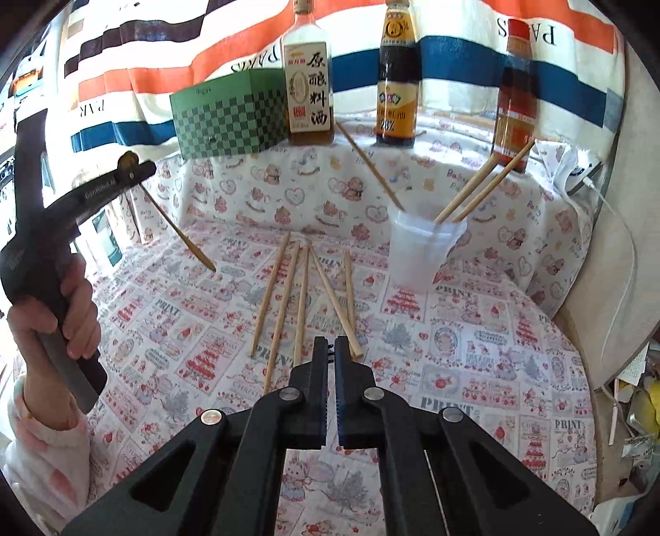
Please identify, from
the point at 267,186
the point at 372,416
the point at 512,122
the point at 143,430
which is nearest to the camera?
the point at 372,416

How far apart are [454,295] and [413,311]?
2.69 inches

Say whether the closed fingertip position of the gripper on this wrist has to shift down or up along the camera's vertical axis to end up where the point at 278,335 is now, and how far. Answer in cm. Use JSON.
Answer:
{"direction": "down", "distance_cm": 2.5}

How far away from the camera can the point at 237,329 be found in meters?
0.270

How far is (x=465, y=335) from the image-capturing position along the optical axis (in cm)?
25.6

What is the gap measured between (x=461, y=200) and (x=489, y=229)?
0.520 ft

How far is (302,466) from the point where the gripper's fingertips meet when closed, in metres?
0.119

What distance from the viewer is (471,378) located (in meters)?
0.214

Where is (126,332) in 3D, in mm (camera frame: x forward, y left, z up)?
(254, 275, -73)

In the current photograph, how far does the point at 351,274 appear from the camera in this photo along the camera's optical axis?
34.0 cm

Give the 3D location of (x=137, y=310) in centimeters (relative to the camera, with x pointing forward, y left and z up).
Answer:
(28.5, 27.7, -4.7)

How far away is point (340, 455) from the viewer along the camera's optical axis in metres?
0.167

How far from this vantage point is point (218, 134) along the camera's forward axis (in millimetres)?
318

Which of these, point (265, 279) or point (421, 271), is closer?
point (421, 271)

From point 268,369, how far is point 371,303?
14.2 centimetres

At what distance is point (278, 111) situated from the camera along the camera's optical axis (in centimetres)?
33.5

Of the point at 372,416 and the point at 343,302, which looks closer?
the point at 372,416

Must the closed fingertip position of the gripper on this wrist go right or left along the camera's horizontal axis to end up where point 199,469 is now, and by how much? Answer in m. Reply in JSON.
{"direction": "left", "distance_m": 0.033}

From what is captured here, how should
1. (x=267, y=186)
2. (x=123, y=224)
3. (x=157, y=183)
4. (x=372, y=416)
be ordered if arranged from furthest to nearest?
(x=123, y=224) > (x=157, y=183) > (x=267, y=186) > (x=372, y=416)

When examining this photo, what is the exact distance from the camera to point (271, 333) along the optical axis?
0.266 m

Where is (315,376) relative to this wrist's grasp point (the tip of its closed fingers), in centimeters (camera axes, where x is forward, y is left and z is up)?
(-3.9, 0.7, -0.1)

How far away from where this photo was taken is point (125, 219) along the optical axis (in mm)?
517

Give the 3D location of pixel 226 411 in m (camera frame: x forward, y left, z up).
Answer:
(0.194, 0.095, -0.122)

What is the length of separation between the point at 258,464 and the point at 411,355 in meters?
0.222

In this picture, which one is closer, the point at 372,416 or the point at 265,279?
the point at 372,416

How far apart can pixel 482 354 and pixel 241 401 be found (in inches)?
9.98

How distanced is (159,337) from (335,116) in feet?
1.418
